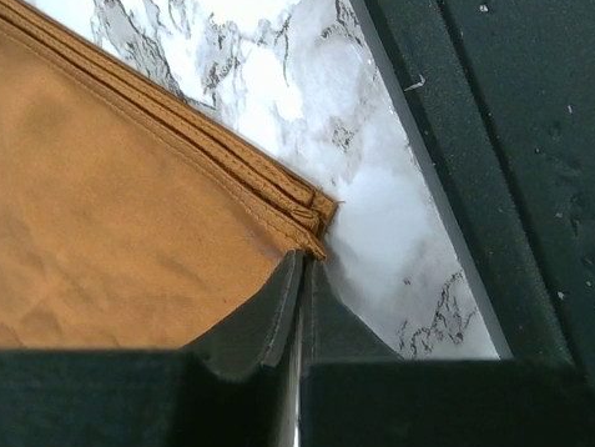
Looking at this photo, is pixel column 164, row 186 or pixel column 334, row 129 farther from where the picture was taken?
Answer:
Pixel column 164, row 186.
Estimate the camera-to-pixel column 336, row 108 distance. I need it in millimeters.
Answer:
152 millimeters.
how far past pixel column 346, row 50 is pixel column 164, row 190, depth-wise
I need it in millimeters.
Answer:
41 millimeters.
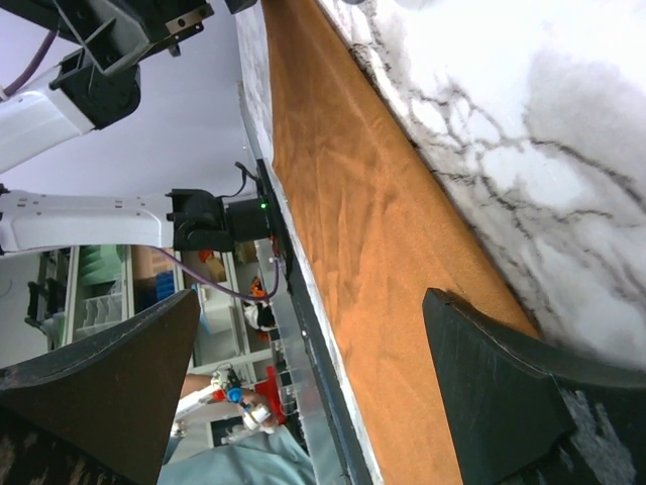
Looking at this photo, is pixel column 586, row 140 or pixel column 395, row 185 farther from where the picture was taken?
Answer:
Pixel column 395, row 185.
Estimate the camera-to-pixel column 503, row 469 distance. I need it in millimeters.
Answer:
84 millimeters.
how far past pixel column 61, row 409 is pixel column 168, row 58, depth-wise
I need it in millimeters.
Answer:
581 millimeters.
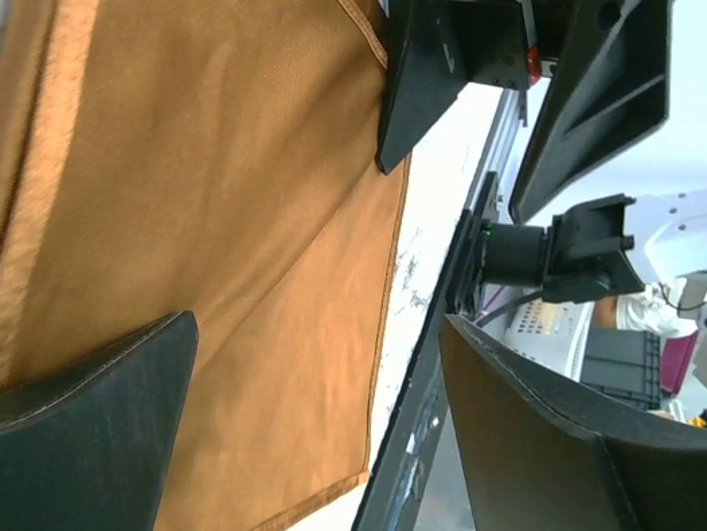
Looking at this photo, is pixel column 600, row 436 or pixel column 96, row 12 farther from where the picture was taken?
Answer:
Pixel column 96, row 12.
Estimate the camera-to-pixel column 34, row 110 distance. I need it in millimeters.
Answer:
99 millimeters.
